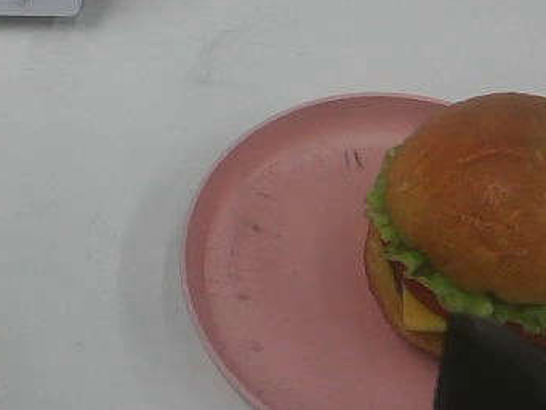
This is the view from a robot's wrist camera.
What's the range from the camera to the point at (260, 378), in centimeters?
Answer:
~37.2 cm
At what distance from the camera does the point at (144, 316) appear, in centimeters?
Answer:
~39.6 cm
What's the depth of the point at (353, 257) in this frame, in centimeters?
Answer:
~41.6 cm
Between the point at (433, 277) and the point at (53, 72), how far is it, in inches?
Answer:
~11.0 in
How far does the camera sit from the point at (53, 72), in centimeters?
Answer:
~49.3 cm
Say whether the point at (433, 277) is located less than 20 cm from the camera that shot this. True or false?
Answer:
False
